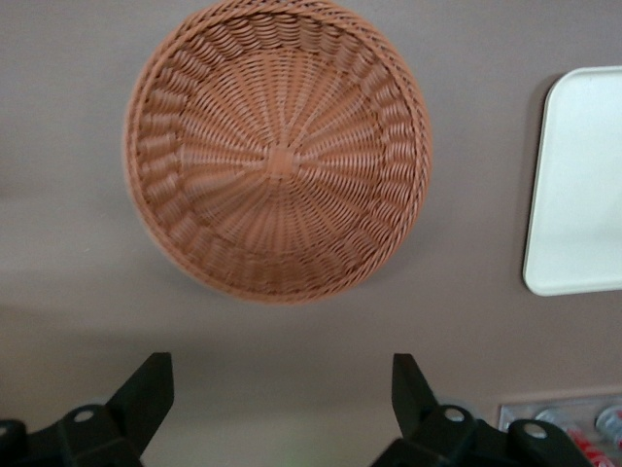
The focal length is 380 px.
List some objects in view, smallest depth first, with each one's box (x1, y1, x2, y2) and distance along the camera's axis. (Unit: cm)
- brown wicker basket: [125, 0, 432, 303], 39.8 cm
- white rectangular tray: [524, 67, 622, 296], 46.7 cm
- clear plastic tray: [499, 395, 622, 467], 54.7 cm

